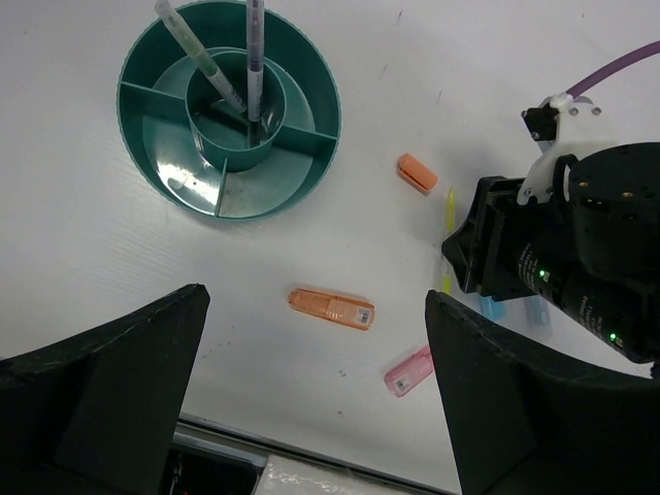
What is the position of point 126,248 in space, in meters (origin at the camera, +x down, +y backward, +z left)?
(-0.003, -0.347, 0.176)

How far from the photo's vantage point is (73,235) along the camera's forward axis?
0.34 metres

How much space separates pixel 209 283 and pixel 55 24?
245 mm

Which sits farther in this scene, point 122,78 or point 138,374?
point 122,78

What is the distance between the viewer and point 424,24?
404mm

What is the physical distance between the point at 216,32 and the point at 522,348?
0.951ft

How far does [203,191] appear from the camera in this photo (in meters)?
0.33

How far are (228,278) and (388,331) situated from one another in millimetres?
168

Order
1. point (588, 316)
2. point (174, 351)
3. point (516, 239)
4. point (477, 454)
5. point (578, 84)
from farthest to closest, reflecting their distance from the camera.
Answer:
1. point (578, 84)
2. point (516, 239)
3. point (588, 316)
4. point (174, 351)
5. point (477, 454)

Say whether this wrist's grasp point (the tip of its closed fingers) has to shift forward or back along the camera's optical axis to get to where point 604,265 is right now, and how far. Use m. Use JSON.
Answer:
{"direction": "forward", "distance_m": 0.062}

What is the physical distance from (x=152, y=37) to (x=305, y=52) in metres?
0.10

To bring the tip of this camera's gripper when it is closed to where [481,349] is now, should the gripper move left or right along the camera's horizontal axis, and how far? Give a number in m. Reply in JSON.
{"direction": "right", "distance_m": 0.041}

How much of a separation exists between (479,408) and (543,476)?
0.03 meters

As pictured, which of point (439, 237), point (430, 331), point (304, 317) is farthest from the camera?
point (439, 237)

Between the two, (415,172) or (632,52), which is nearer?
(415,172)

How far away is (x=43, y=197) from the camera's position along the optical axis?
0.33 meters

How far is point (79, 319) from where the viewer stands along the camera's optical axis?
13.44 inches

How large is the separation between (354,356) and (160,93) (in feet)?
0.94

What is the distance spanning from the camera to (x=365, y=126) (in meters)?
0.40

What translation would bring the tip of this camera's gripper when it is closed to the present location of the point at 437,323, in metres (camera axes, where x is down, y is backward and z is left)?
(0.007, 0.018, -0.041)

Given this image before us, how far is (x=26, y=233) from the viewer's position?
1.075ft

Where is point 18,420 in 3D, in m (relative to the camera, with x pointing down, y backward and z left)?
(0.026, -0.062, 0.048)

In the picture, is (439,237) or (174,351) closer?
(174,351)

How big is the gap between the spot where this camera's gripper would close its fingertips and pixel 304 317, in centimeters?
24.6

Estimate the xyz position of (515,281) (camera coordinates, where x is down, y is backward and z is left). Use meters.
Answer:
(0.024, -0.325, -0.149)

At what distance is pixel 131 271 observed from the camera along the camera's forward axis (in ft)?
1.15

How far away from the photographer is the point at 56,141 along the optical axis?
1.080 feet
